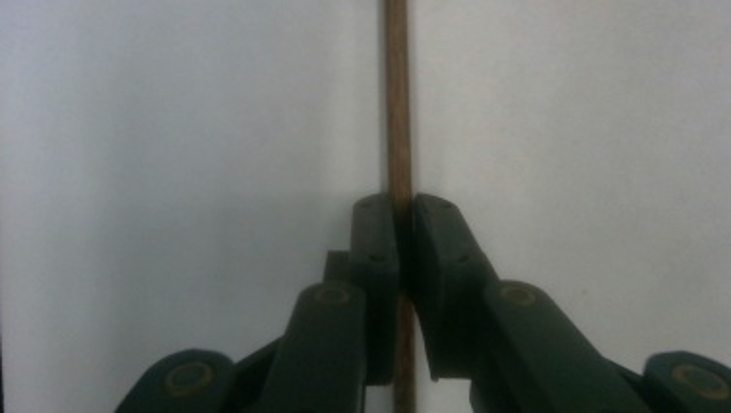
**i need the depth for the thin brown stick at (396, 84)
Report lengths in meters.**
about 0.104 meters

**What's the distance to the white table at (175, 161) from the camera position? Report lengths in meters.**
about 0.107 meters

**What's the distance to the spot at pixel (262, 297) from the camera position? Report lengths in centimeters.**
about 11.4 centimeters

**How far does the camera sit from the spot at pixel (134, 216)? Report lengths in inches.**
about 4.3 inches

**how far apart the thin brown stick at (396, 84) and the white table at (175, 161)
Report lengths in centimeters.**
about 5.9 centimeters

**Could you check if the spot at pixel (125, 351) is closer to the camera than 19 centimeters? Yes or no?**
yes

